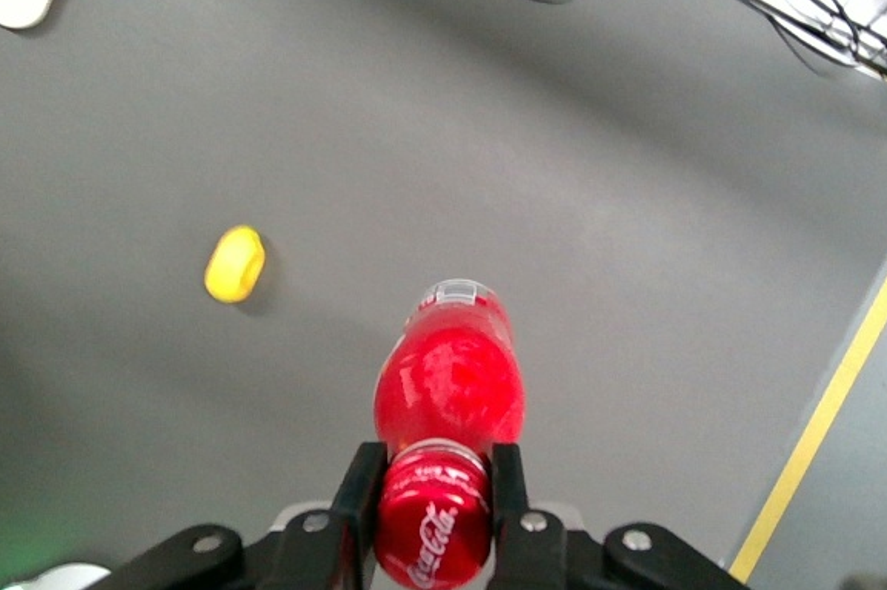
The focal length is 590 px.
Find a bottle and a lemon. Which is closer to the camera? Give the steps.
Bottle: at (448, 383), depth ≈ 16.0 cm
Lemon: at (235, 263), depth ≈ 60.2 cm
Compare the depths: 16.0 < 60.2
Answer: bottle
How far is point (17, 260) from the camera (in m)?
0.617
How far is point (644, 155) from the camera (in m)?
0.663
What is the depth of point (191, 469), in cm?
66.3
